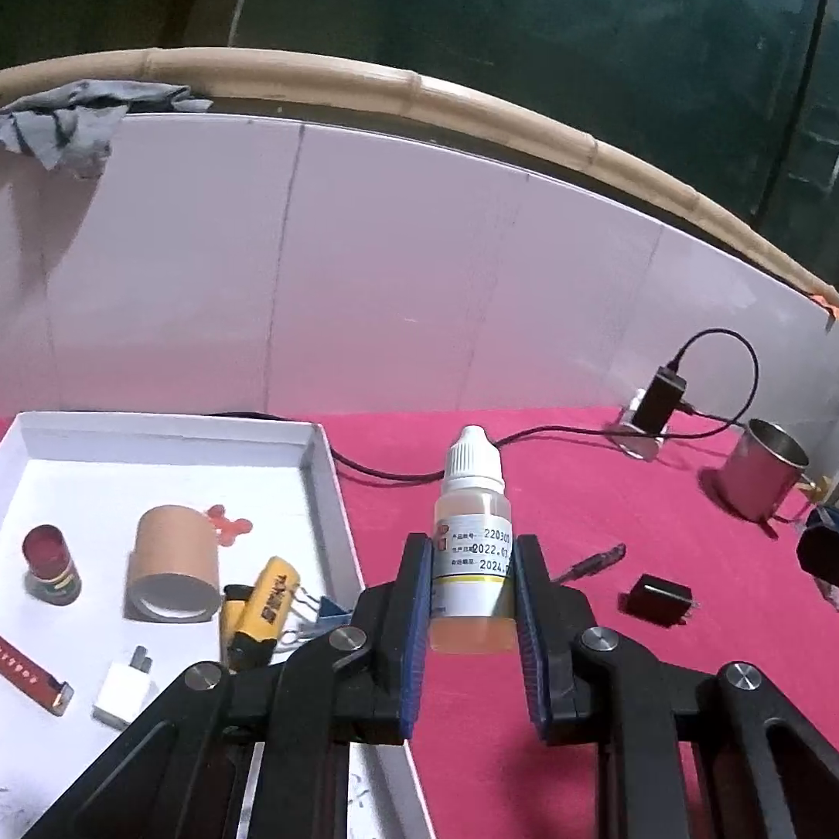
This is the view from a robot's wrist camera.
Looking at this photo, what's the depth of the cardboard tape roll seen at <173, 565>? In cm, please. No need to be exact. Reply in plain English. The range from the camera to the cardboard tape roll seen at <173, 565> is 20 centimeters.
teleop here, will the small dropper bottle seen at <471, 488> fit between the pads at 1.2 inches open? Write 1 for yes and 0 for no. 1
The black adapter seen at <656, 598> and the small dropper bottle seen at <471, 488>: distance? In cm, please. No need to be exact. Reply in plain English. distance from the black adapter seen at <656, 598> to the small dropper bottle seen at <471, 488> is roughly 26 centimeters
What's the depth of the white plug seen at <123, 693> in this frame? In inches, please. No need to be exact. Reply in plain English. The depth of the white plug seen at <123, 693> is 6 inches.
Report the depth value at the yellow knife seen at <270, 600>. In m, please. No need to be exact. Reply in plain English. The yellow knife seen at <270, 600> sits 0.23 meters from the camera.
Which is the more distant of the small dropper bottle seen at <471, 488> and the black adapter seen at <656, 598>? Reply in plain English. Seen from the camera, of the small dropper bottle seen at <471, 488> and the black adapter seen at <656, 598> the further one is the black adapter.
